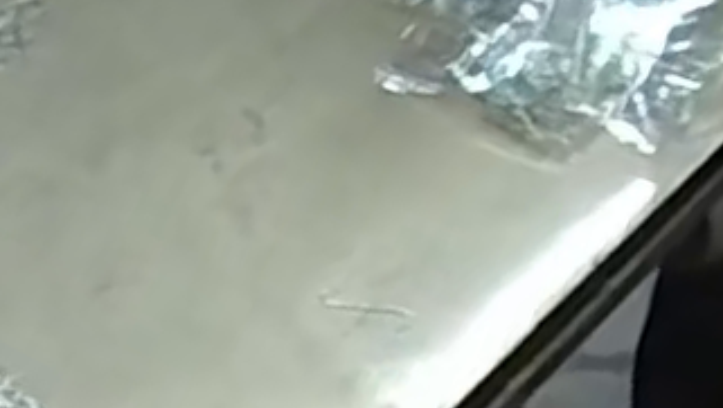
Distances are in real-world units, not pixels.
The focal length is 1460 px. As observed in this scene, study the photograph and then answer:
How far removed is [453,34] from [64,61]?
170mm

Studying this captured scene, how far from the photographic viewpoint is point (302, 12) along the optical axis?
668 mm

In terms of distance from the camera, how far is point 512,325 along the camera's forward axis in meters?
0.555

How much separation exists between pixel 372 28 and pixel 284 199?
119 mm

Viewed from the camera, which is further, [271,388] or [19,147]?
[19,147]

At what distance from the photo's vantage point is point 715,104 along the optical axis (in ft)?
2.099

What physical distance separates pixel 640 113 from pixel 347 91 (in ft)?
0.418

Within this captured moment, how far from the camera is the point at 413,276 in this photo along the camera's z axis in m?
0.560

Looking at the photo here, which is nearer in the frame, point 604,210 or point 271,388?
point 271,388

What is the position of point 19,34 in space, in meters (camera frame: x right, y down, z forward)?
(-0.148, -0.073, 0.637)

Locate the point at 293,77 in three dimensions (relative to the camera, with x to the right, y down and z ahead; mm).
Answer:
(-29, -54, 631)

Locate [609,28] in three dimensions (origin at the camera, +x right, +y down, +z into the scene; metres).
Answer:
(0.112, -0.079, 0.658)

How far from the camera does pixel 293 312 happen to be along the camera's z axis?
54.0cm

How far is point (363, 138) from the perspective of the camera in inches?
23.97

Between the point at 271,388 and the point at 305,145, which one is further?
the point at 305,145

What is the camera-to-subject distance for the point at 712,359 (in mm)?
924

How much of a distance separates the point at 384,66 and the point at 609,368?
236 millimetres

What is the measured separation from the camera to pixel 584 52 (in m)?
0.639

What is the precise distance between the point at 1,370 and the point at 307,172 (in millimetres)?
150

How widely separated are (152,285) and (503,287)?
134 millimetres

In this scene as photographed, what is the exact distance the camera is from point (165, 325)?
52.7cm
